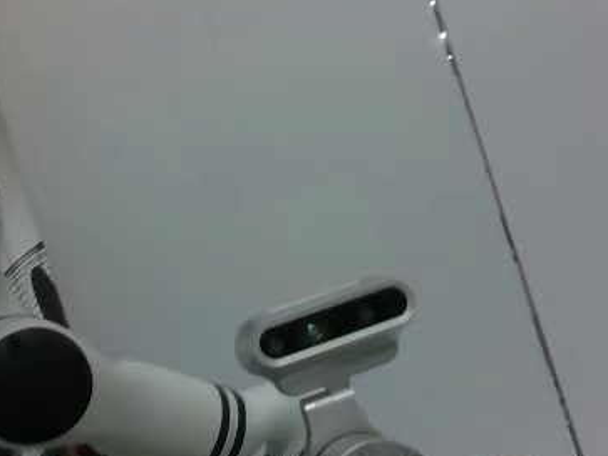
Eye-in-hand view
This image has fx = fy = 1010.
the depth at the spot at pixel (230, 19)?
89.7 centimeters.
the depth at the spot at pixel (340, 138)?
88.1 centimeters.
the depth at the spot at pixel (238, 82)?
89.9 centimeters.
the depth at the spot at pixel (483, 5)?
85.7 centimeters.
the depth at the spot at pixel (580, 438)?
85.4 centimeters.
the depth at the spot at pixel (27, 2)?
93.5 centimeters.
